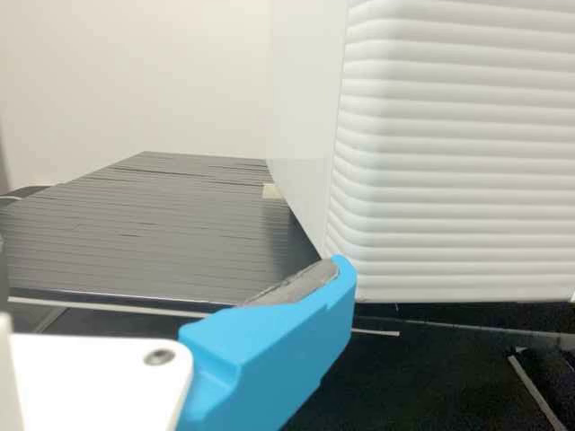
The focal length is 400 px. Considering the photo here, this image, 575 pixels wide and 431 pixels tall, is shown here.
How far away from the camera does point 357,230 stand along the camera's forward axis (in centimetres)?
20.7

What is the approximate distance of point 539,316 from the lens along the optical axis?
0.292 m

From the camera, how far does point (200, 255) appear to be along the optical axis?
0.385m

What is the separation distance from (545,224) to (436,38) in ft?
0.374

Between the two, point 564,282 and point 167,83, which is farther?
point 167,83

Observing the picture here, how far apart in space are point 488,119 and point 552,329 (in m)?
0.179

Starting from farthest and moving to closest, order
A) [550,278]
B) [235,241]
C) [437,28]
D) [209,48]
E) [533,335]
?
[209,48] → [235,241] → [533,335] → [550,278] → [437,28]

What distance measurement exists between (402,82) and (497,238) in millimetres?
98

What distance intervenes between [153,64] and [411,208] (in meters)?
0.774

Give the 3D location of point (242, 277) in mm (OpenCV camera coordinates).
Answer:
(-38, 53, 344)

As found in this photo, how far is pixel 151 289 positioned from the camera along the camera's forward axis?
32.0 centimetres

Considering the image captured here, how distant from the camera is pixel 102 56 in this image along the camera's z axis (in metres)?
0.830

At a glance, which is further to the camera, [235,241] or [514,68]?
[235,241]

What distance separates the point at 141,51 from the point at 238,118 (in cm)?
23.2

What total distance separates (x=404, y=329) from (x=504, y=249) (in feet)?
0.333

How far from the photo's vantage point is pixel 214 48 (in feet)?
2.685

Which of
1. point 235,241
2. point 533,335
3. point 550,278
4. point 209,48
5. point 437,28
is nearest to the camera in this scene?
point 437,28

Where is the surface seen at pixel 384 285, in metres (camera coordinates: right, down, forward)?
(0.052, 0.038, 0.216)

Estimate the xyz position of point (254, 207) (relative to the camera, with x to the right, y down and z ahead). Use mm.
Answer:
(-43, -9, 537)

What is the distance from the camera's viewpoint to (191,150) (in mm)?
886

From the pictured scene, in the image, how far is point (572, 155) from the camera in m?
0.202

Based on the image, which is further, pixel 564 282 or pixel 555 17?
pixel 564 282

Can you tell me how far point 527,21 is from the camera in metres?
0.181
